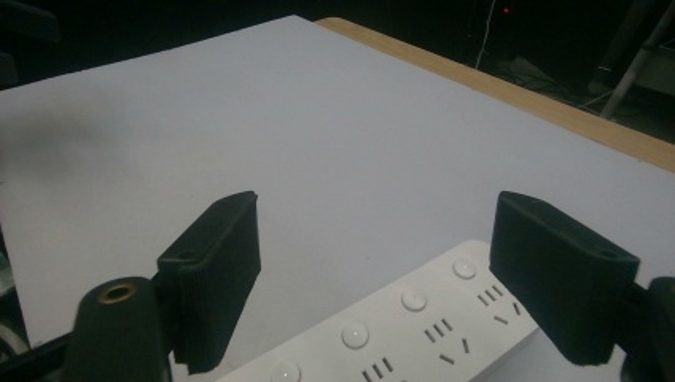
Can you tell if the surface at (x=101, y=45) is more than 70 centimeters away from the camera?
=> no
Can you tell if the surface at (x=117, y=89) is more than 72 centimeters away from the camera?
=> no
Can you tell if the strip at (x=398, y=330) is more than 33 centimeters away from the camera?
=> no
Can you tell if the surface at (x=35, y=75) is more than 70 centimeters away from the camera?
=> no
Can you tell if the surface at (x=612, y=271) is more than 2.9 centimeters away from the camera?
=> yes
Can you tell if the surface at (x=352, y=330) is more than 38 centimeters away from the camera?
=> no
